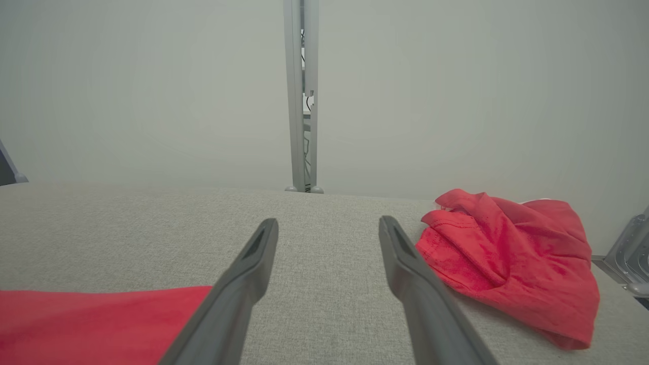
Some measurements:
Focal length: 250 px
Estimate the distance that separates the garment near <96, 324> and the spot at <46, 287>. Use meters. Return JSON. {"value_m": 0.12}
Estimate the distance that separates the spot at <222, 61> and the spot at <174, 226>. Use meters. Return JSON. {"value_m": 0.44}
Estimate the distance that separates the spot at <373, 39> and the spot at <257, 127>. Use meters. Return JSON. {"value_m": 0.35}
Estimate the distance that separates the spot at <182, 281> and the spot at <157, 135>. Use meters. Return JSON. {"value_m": 0.60}
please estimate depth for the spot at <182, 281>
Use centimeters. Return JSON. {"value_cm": 24}
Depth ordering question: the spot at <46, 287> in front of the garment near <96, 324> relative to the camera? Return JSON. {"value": false}
